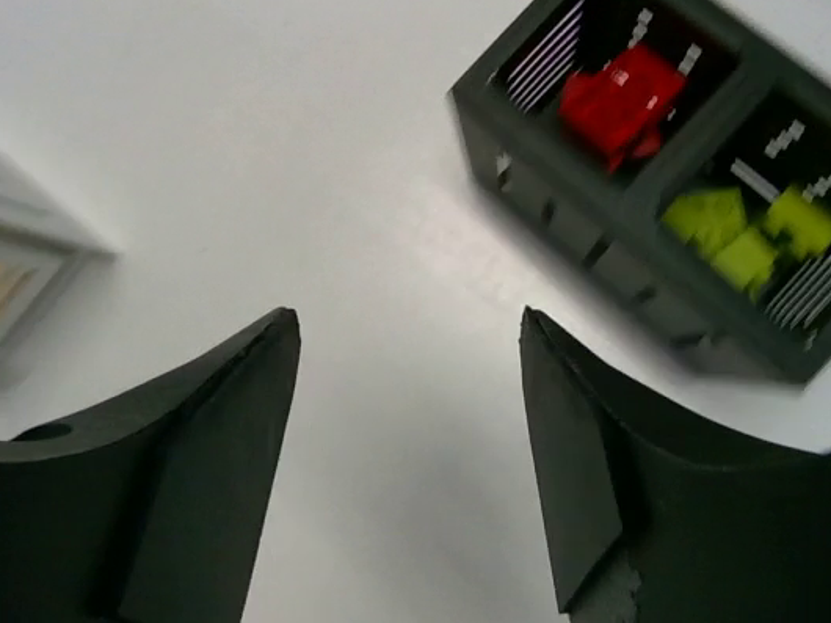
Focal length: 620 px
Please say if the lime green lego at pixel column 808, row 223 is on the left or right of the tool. right
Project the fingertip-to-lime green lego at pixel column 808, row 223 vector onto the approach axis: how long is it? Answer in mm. 116
